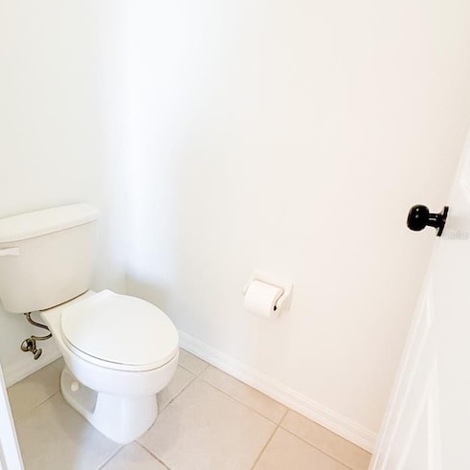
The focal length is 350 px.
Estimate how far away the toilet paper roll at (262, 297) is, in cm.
129.7
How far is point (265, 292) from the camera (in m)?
1.339
